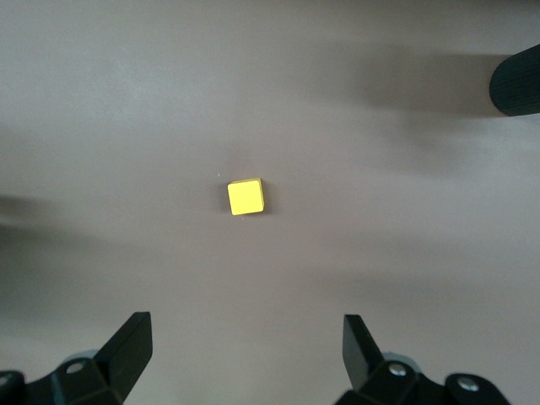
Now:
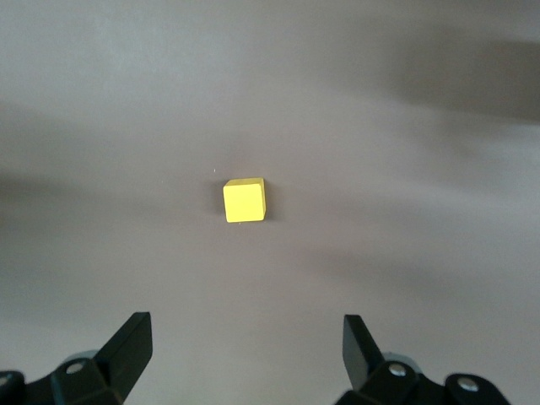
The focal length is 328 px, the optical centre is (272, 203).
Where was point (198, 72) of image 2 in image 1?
[202, 94]
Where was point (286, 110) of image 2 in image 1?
[275, 120]
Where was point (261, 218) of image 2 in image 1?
[261, 209]
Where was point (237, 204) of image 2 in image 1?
[240, 197]
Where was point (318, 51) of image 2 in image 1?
[297, 72]
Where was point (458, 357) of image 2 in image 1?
[444, 326]
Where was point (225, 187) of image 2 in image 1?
[229, 185]
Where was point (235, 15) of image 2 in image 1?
[229, 48]
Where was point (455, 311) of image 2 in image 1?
[436, 283]
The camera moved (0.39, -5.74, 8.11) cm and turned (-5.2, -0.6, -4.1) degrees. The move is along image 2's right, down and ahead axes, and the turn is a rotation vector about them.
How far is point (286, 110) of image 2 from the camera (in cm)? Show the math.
Match in image 1: (275, 120)
Lens distortion: small
Corrected for the turn = (275, 120) rotated by (5.2, 0.6, 4.1) degrees = (286, 88)
Shift in y = 88 − 110 = -22 px
Pixels from centre = 88 − 203 = -115 px
Depth = (focal length × move down − pixels from centre × move ahead) / shift = (328 × (-5.74) − (-115) × 8.11) / (-22) = (-1882.72 − (-932.65)) / (-22) = -950.07 / (-22) = 43.2 cm
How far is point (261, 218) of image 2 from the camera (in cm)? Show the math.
Match in image 1: (261, 209)
Lens distortion: small
Corrected for the turn = (261, 209) rotated by (5.2, 0.6, 4.1) degrees = (265, 179)
Shift in y = 179 − 218 = -39 px
Pixels from centre = 179 − 203 = -24 px
Depth = (focal length × move down − pixels from centre × move ahead) / shift = (328 × (-5.74) − (-24) × 8.11) / (-39) = (-1882.72 − (-194.64)) / (-39) = -1688.08 / (-39) = 43.3 cm
